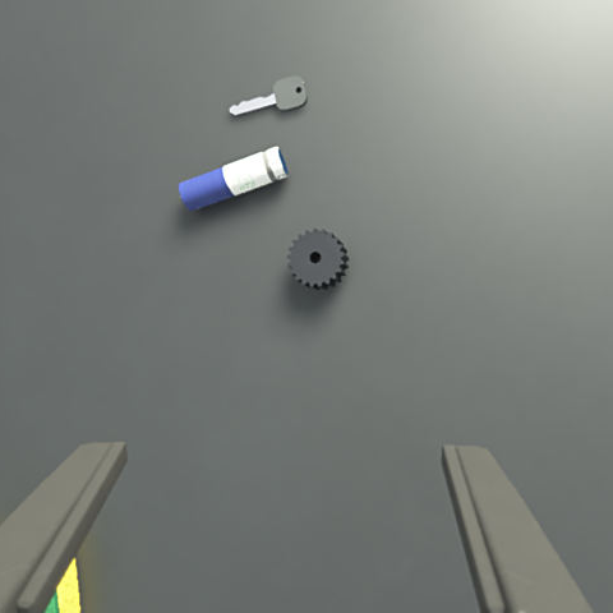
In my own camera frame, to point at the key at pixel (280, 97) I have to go up.
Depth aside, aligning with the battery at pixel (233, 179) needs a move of 2.1 in left and 0.4 in up.
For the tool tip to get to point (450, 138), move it 3.0 in right, 1.3 in up and 10.8 in forward.
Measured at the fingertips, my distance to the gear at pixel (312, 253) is 9.7 in.
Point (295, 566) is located 10.7 in from the end effector's fingertips.
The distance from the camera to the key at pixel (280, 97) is 15.0 in.
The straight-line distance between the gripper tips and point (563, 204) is 11.1 in.
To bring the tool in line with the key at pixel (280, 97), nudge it left.
